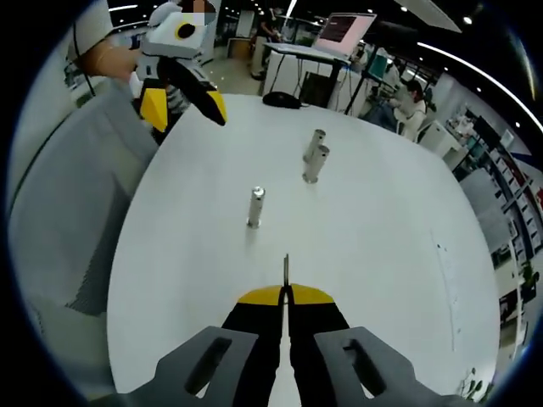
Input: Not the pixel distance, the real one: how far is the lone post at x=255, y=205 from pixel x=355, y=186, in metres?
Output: 0.212 m
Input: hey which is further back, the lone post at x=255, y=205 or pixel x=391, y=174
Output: pixel x=391, y=174
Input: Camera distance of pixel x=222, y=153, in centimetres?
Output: 29.1 cm
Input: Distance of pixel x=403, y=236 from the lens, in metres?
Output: 0.272 m
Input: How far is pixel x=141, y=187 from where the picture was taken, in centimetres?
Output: 21.7 cm
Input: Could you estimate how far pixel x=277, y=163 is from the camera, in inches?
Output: 12.0 in
